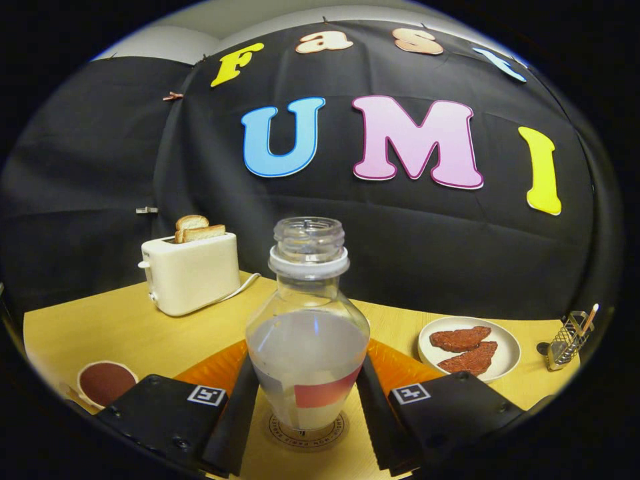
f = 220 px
How far away from the viewer does pixel x=149, y=185 sit? I need it in cm. Tell me briefly.
Seen from the camera, pixel x=149, y=185 lies at a depth of 84.3 centimeters.

Give the 3D distance separating pixel x=160, y=333 and pixel x=469, y=132. I need it in cm. Tell me briefly.
A straight line from pixel x=160, y=333 to pixel x=469, y=132 would be 86.8 centimeters long.

distance pixel x=186, y=257 and pixel x=149, y=185
I need it in cm. Tell me briefly.
The actual distance between pixel x=186, y=257 and pixel x=149, y=185 is close to 87.8 centimeters.

30 centimeters — is pixel x=413, y=155 closer than that to the camera? (Y/N)
N

Camera-to-pixel x=433, y=162 range? I need it in cm. Tell me briefly.
Relative to the camera, pixel x=433, y=162 sits at a depth of 45.5 centimeters.

If you measured straight from pixel x=295, y=266 to pixel x=413, y=155 with a ruler, what would you get? I need it in cm. Tell me briefly.
The real-world distance between pixel x=295, y=266 and pixel x=413, y=155 is approximately 52.4 centimeters.

What's the camera depth reading for pixel x=160, y=333? I need it in cm. Tell me briefly.
The distance from the camera to pixel x=160, y=333 is 28.7 centimeters.

Is pixel x=469, y=132 at a shallower depth than pixel x=295, y=266? (Y/N)
N

